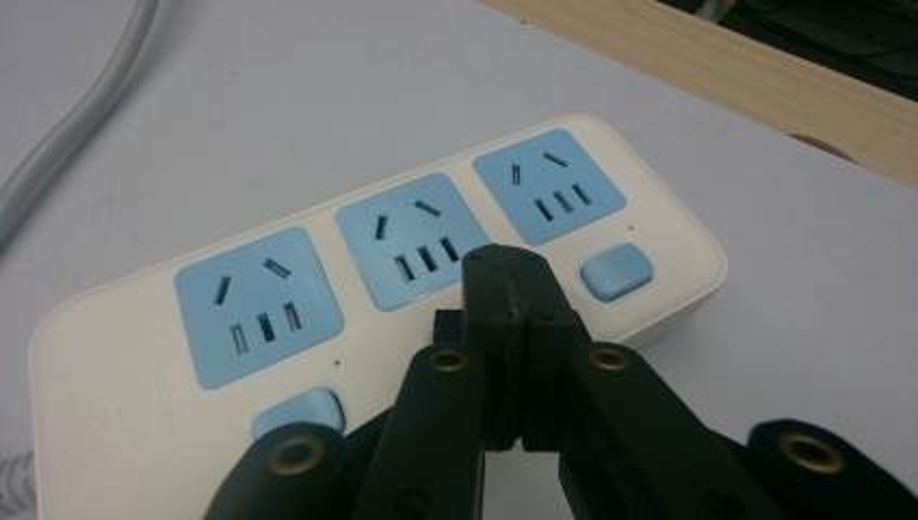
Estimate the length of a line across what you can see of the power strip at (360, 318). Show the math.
Actual size ≈ 16.4 cm
Opposite edges: (35, 447), (672, 196)
Apparent size = √((672 − 35)² + (447 − 196)²) = 685 px
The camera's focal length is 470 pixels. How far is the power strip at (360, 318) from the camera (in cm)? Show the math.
Distance from the camera = focal length × actual size ÷ apparent size = 470 × 16.4 ÷ 685 = 11.3 cm
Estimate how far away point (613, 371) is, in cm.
6.8
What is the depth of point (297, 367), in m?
0.106
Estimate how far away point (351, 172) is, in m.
0.174
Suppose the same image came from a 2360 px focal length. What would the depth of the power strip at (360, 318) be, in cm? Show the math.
Distance from the camera = focal length × actual size ÷ apparent size = 2360 × 16.4 ÷ 685 = 56.5 cm
